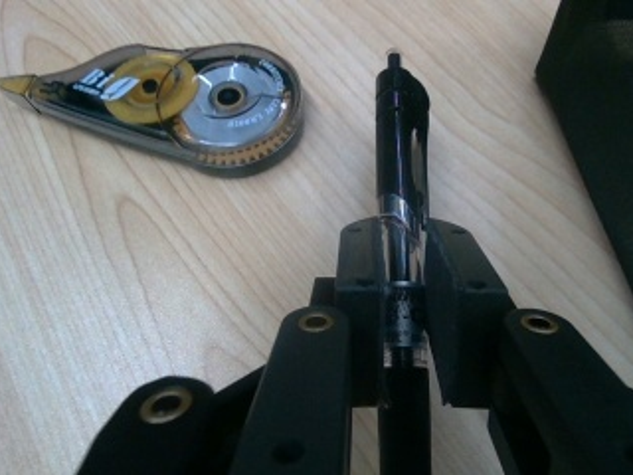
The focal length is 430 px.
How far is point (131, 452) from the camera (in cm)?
5.1
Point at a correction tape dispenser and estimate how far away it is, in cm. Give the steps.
Position in the image: (200, 103)
Endpoints: (34, 109), (301, 109)
Size in the image = 301 - 34 = 267 px
Actual size ≈ 9.2 cm
Distance = focal length · actual size / size in the image = 430 · 9.2 / 267 = 14.8 cm
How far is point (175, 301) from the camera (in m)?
0.126
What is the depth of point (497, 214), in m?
0.144
